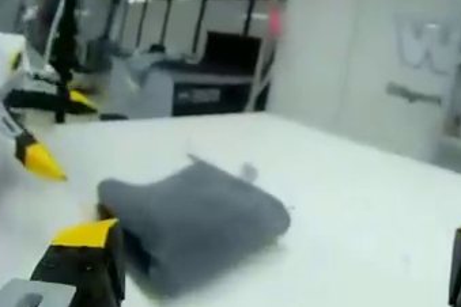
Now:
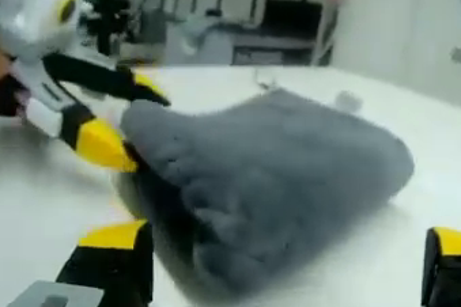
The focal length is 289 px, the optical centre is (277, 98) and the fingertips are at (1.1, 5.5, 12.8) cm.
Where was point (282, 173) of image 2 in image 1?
[195, 224]
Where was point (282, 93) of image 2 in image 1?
[202, 164]
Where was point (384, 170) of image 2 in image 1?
[260, 225]
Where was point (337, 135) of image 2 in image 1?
[234, 199]
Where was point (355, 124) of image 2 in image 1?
[248, 191]
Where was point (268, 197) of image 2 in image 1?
[187, 240]
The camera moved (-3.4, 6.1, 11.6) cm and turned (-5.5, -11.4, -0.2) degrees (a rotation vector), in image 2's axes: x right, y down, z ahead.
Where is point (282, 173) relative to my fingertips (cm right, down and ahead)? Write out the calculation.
Match in image 1: (195, 224)
Lens distortion: too large to triangulate
Depth ≈ 14.8 cm
Right of the camera = (x − centre x) × depth / focal length = (282 − 277) × 14.8 / 289 = 0.3 cm
Down from the camera = (y − centre y) × depth / focal length = (173 − 98) × 14.8 / 289 = 3.8 cm
Offset = (right, down, depth) − fingertips = (0.3, 3.8, 14.8) − (1.1, 5.5, 12.8) = (-0.8, -1.7, 2.0) cm
Between the fingers? no
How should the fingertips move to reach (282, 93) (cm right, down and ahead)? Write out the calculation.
Match in image 1: (202, 164)
Lens distortion: too large to triangulate
Depth ≈ 28.7 cm
Right of the camera = (x − centre x) × depth / focal length = (282 − 277) × 28.7 / 289 = 0.5 cm
Down from the camera = (y − centre y) × depth / focal length = (93 − 98) × 28.7 / 289 = -0.5 cm
Offset = (right, down, depth) − fingertips = (0.5, -0.5, 28.7) − (1.1, 5.5, 12.8) = (-0.6, -6.0, 15.9) cm
Between the fingers? no
